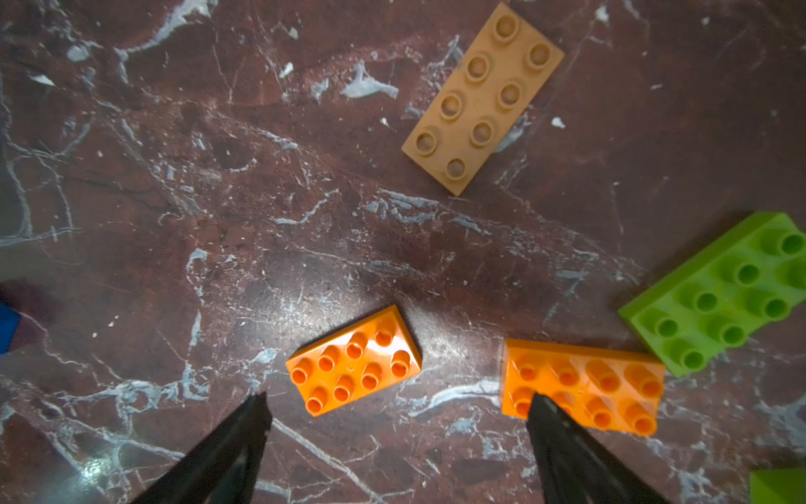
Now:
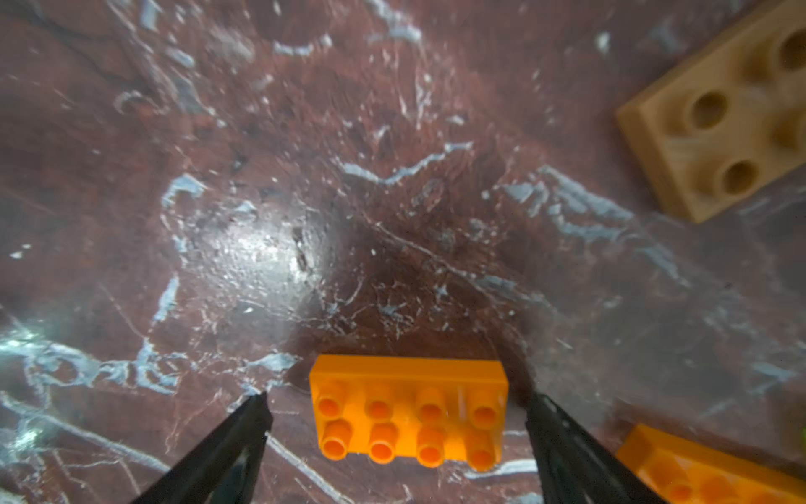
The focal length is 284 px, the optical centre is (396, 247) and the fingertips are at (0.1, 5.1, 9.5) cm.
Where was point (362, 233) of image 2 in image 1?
[295, 255]
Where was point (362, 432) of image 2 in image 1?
[328, 388]
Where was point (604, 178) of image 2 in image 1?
[414, 186]
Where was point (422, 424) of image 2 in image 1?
[361, 367]
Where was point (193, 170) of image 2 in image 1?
[200, 245]
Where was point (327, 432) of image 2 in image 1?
[307, 396]
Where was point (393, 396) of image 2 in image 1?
[334, 353]
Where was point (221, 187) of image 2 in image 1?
[216, 250]
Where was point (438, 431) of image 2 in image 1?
[371, 366]
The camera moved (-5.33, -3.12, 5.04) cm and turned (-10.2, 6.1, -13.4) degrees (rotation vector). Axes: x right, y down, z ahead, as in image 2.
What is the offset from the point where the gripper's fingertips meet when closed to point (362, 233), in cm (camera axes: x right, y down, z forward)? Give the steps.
Same point in image 1: (295, 255)
Lens distortion: small
Corrected for the turn = (295, 255) rotated by (10.2, -6.1, 13.4) degrees = (264, 175)
Shift in x = 264 - 362 = -98 px
Pixels from centre = 264 - 396 = -132 px
Depth = (focal length * move right - pixels from centre * move ahead) / shift = (284 * (-5.33) - (-132) * 5.04) / (-98) = (-1513.72 - (-665.28)) / (-98) = -848.44 / (-98) = 8.7 cm
Right of the camera = (x - centre x) * depth / focal length = (362 - 396) * 8.7 / 284 = -1.0 cm
Down from the camera = (y - centre y) * depth / focal length = (233 - 247) * 8.7 / 284 = -0.4 cm
From the fingertips = (right, down, depth) - fingertips = (-1.0, -0.4, 8.7) - (0.1, 5.1, 9.5) = (-1.1, -5.5, -0.8) cm
Would the fingertips close on that exact spot? no
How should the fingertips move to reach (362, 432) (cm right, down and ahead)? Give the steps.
Same point in image 1: (328, 388)
Lens distortion: small
Corrected for the turn = (328, 388) rotated by (10.2, -6.1, 13.4) degrees = (276, 312)
Shift in y = 312 - 432 = -120 px
Pixels from centre = 312 - 247 = 65 px
Depth = (focal length * move down - pixels from centre * move ahead) / shift = (284 * (-3.12) - 65 * 5.04) / (-120) = (-886.08 - 327.6) / (-120) = -1213.68 / (-120) = 10.1 cm
Right of the camera: about -1.2 cm
Down from the camera: about 6.2 cm
From the fingertips = (right, down, depth) - fingertips = (-1.2, 6.2, 10.1) - (0.1, 5.1, 9.5) = (-1.3, 1.1, 0.6) cm
Would the fingertips close on that exact spot? maybe
